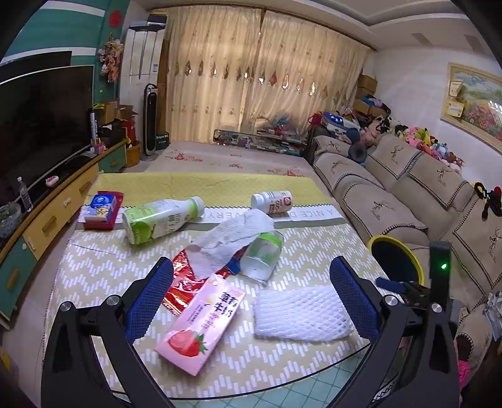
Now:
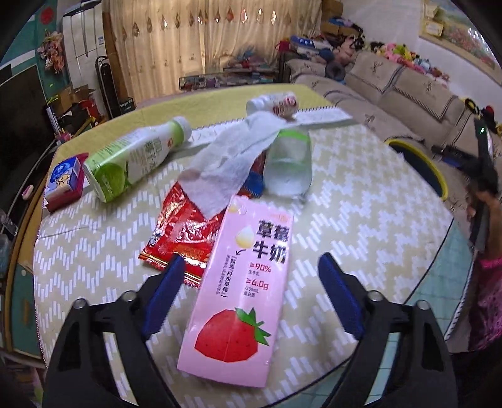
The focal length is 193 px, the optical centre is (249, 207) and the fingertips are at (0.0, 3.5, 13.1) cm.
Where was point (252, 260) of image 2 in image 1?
[211, 311]
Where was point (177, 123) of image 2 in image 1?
[194, 203]
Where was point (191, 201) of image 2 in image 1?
[190, 266]
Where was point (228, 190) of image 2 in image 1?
[215, 265]
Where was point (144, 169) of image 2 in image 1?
[164, 231]
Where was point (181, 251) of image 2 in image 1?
[175, 294]
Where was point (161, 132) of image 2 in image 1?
[182, 208]
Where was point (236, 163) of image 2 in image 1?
[224, 250]
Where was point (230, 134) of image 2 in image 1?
[229, 224]
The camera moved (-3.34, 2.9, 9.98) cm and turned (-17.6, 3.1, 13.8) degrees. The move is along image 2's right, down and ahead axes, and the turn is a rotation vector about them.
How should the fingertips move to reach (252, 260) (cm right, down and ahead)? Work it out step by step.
Match in image 1: (211, 311)
Lens distortion: noticeable, but triangulation still works here
Corrected for the turn = (211, 311) rotated by (17.6, -3.1, -13.8) degrees = (222, 251)
Disparity in x = 222 - 252 = -30 px
Pixels from centre = 222 - 249 = -27 px
Depth = (focal length * move right - pixels from centre * move ahead) / disparity = (193 * (-3.34) - (-27) * 9.98) / (-30) = (-644.62 - (-269.46)) / (-30) = -375.16 / (-30) = 12.5 cm
Right of the camera ≈ 0.2 cm
Down from the camera ≈ 3.6 cm
Offset = (right, down, depth) - fingertips = (0.2, 3.6, 12.5) - (0.0, 3.5, 13.1) = (0.2, 0.1, -0.6) cm
Between the fingers? yes
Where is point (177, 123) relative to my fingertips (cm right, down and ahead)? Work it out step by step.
Match in image 1: (194, 203)
Lens distortion: too large to triangulate
Depth by eye ≈ 23.0 cm
Right of the camera ≈ -9.7 cm
Down from the camera ≈ -11.2 cm
Offset = (right, down, depth) - fingertips = (-9.7, -11.2, 23.0) - (0.0, 3.5, 13.1) = (-9.7, -14.7, 9.9) cm
Between the fingers? no
